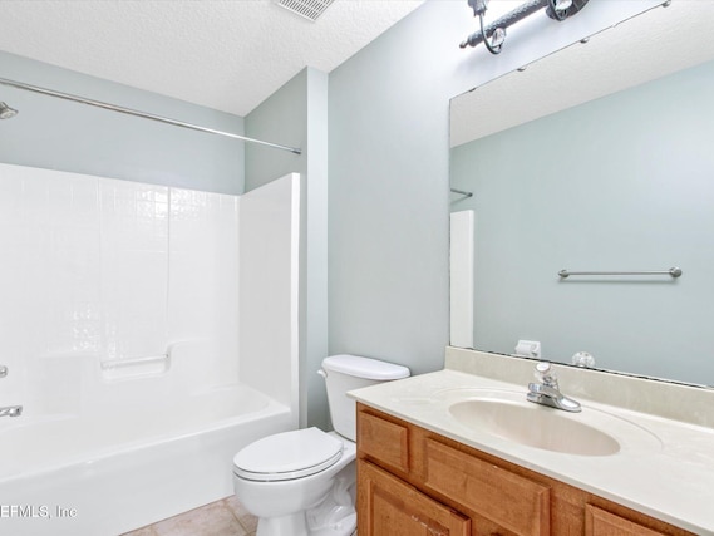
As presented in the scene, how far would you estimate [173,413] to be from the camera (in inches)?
96.4

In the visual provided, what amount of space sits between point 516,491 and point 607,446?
319mm

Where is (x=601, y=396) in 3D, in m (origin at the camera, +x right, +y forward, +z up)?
(0.74, 1.15, -0.39)

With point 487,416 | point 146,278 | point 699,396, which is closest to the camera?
point 699,396

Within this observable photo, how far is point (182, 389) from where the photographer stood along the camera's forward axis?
2.52m

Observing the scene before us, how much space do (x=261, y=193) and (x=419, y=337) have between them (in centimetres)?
153

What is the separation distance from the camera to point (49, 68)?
219cm

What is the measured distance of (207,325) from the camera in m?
2.68

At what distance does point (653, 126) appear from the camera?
3.61 ft

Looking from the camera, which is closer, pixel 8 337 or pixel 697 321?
pixel 697 321

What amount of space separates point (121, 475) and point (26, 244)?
4.64 ft

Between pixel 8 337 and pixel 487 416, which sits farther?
pixel 8 337

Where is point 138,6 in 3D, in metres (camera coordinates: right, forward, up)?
(-1.04, 1.71, 1.24)

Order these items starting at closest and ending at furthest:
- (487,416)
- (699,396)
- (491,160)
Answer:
(699,396) < (487,416) < (491,160)

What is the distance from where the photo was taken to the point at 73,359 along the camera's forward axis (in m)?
2.13

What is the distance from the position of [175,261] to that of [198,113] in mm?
1156

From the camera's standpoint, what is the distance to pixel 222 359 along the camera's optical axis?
272cm

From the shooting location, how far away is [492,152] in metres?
1.49

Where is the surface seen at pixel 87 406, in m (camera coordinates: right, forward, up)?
(-1.63, 2.16, -0.83)

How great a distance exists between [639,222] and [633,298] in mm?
219

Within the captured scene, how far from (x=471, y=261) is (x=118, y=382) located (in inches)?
88.3

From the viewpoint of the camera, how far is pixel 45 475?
1.47 metres

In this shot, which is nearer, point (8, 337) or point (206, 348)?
point (8, 337)
